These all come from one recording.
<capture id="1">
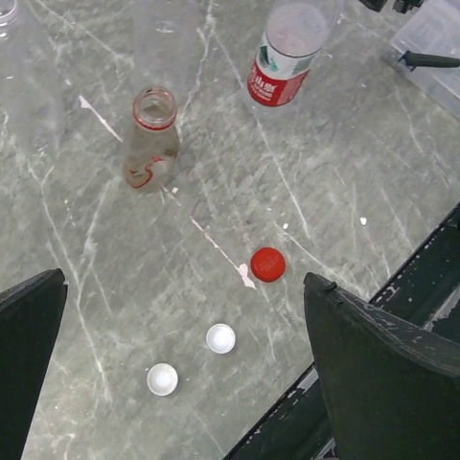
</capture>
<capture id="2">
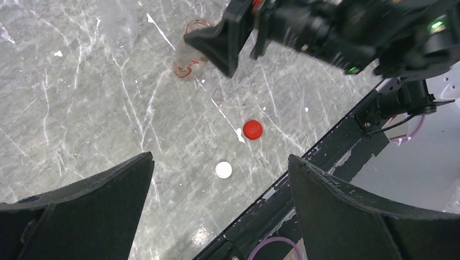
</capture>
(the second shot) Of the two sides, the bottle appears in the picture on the left.
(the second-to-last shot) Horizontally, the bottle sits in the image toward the left.
